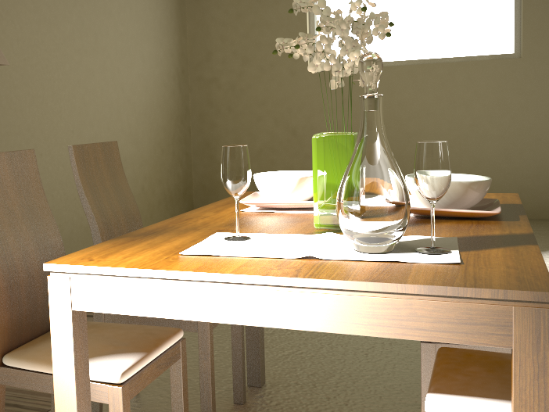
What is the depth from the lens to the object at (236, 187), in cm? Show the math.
Edges: (236, 145), (236, 240)
Actual span parallel to the image plane: about 23.6 cm
Span in pixels = 240 - 145 = 95 px
Focal length: about 690 px
Distance = focal length * actual span / span in pixels = 690 * 23.6 / 95 = 171.4 cm
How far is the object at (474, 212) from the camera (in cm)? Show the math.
Edges: (411, 213), (500, 203)
Actual span parallel to the image plane: about 25.6 cm
Span in pixels = sqrt((500 - 411)^2 + (213 - 203)^2) = 90 px
Distance = focal length * actual span / span in pixels = 690 * 25.6 / 90 = 196.3 cm
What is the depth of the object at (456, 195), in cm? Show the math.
Edges: (405, 182), (491, 182)
Actual span parallel to the image plane: about 24.7 cm
Span in pixels = 491 - 405 = 86 px
Distance = focal length * actual span / span in pixels = 690 * 24.7 / 86 = 198.2 cm
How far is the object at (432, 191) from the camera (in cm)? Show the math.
Edges: (432, 141), (432, 254)
Actual span parallel to the image plane: about 23.9 cm
Span in pixels = 254 - 141 = 113 px
Distance = focal length * actual span / span in pixels = 690 * 23.9 / 113 = 145.9 cm
